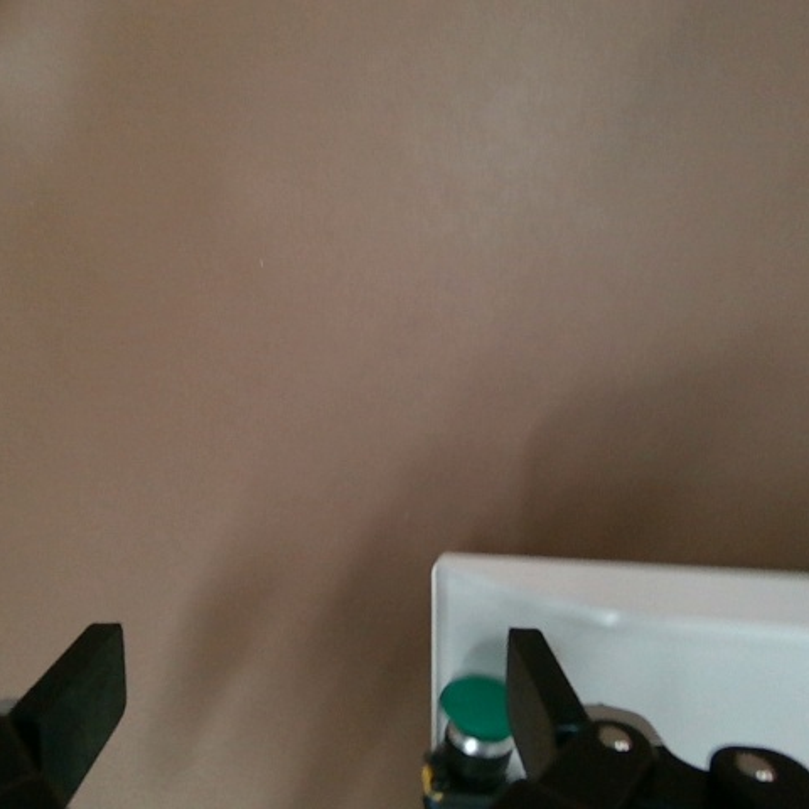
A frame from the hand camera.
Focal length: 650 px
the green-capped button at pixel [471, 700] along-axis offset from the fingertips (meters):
0.112
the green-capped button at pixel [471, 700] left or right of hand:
right
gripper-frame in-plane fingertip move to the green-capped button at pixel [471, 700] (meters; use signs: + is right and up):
(0.059, -0.083)
